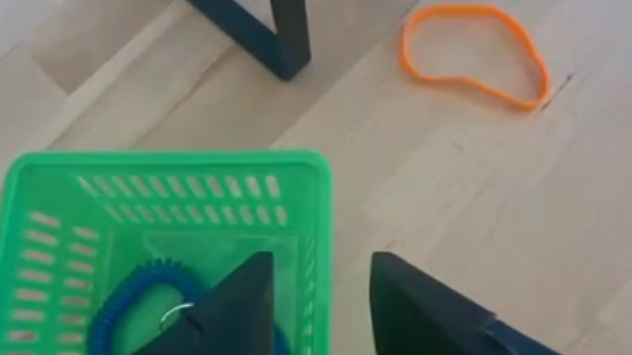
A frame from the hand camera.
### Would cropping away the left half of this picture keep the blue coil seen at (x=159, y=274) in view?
no

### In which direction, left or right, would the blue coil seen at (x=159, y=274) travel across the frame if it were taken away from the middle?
left

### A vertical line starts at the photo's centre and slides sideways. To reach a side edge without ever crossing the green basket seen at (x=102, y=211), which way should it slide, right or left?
right

